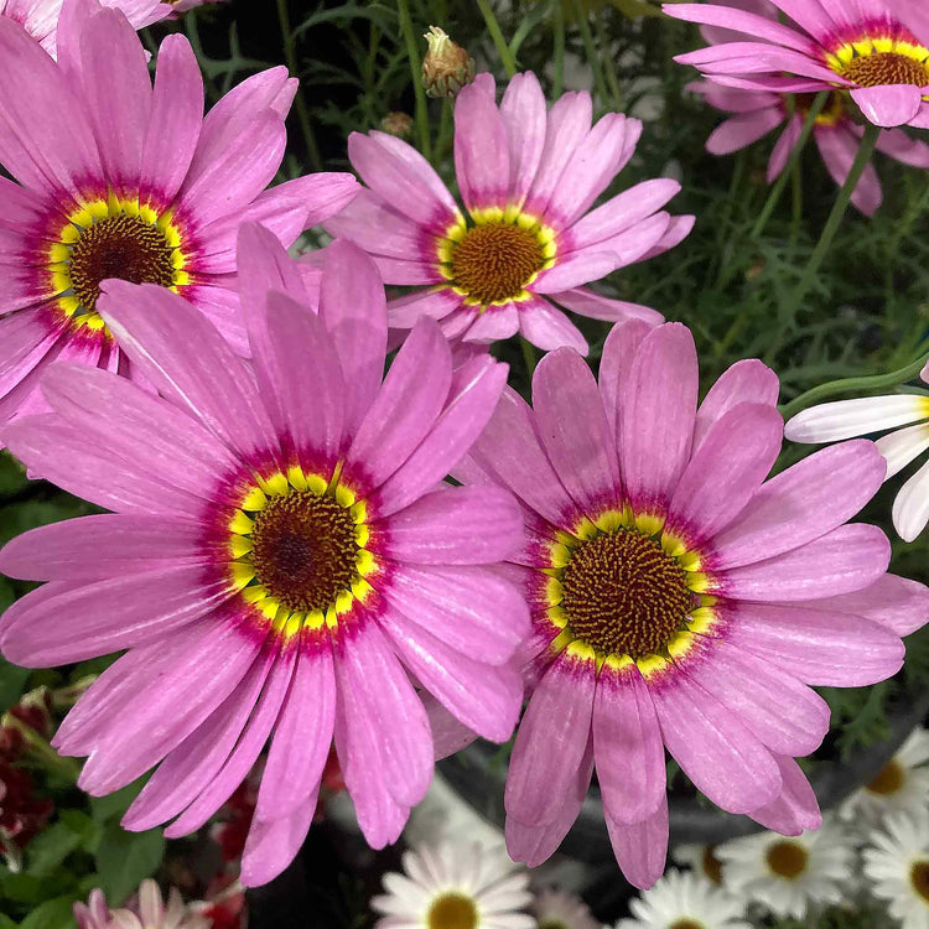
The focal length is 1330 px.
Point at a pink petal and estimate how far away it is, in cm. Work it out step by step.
Pixel: (659, 415)
Edges: (644, 509), (671, 323)
Apparent span = sqrt((671 - 644)^2 + (509 - 323)^2) = 188 px
True span: about 2.3 cm
Distance from the camera = focal length * true span / apparent span = 1330 * 2.3 / 188 = 16.3 cm
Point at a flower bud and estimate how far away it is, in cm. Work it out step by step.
Pixel: (445, 65)
Edges: (437, 26), (451, 95)
Apparent span = sqrt((451 - 437)^2 + (95 - 26)^2) = 70 px
True span: about 1.1 cm
Distance from the camera = focal length * true span / apparent span = 1330 * 1.1 / 70 = 20.9 cm
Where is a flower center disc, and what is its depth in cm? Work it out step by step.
Pixel: (624, 595)
Edges: (569, 561), (679, 627)
Apparent span = sqrt((679 - 569)^2 + (627 - 561)^2) = 128 px
True span: about 1.7 cm
Distance from the camera = focal length * true span / apparent span = 1330 * 1.7 / 128 = 17.7 cm
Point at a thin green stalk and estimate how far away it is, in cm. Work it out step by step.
Pixel: (834, 219)
Edges: (787, 318), (876, 128)
Apparent span = sqrt((876 - 787)^2 + (318 - 128)^2) = 210 px
True span: about 3.0 cm
Distance from the camera = focal length * true span / apparent span = 1330 * 3.0 / 210 = 19.0 cm
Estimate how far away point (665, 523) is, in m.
0.17
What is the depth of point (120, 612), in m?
0.16
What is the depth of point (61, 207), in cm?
18.2
